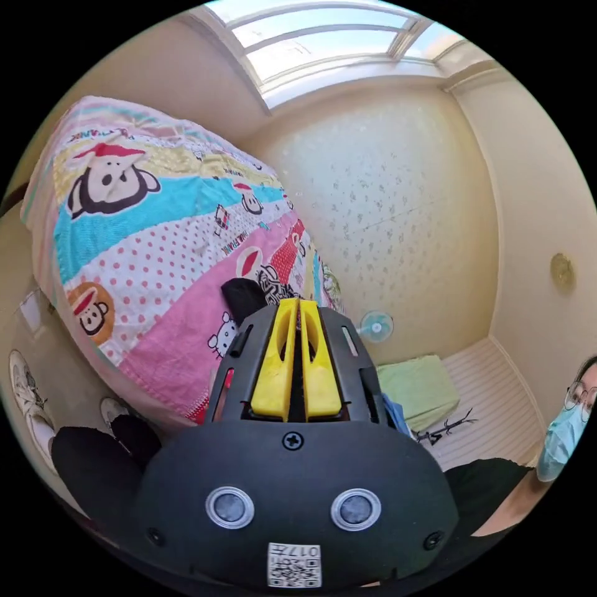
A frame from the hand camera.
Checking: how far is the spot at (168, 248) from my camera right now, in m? Roughly 0.220 m from the viewpoint.
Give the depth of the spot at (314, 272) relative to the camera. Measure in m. I'd estimate 1.173 m.
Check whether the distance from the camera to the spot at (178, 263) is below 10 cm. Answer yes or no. no
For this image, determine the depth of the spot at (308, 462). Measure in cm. I'd say 4.1 cm.
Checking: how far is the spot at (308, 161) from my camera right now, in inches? Estimated at 47.8 in.
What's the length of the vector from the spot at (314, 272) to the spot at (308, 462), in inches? It comes to 46.0 in.
